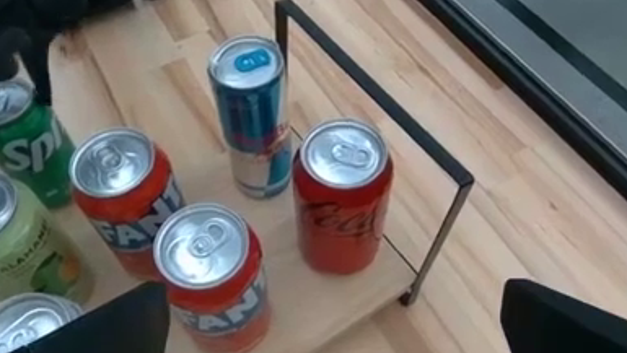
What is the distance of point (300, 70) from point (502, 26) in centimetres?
155.6

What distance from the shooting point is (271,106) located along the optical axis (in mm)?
375

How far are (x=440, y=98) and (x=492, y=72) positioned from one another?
0.244ft

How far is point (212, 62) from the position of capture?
1.217ft

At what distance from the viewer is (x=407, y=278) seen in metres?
0.42

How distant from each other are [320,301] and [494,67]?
1.178 ft

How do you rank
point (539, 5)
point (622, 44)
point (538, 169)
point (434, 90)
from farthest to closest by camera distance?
point (539, 5) > point (622, 44) > point (434, 90) > point (538, 169)

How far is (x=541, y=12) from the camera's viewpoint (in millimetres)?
1994

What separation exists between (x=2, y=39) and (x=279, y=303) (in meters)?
0.26

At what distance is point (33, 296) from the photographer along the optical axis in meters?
0.28

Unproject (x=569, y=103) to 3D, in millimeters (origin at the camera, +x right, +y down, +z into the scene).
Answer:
(265, -76, 563)

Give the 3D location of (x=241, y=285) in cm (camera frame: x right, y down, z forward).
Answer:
(-4.1, 6.2, 29.6)

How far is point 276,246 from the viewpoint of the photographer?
43.3 cm

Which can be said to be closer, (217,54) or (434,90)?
(217,54)

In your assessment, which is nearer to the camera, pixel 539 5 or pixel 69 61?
pixel 69 61

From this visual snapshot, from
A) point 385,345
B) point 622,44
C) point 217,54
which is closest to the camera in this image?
point 217,54

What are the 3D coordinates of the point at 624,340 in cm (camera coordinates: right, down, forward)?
(4.5, 2.4, 7.6)

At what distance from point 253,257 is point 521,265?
28.1 cm

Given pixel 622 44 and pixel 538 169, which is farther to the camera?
pixel 622 44

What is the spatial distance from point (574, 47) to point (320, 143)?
5.978ft

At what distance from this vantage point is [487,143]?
1.813 ft

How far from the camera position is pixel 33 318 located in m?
0.28

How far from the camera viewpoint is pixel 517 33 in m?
1.93
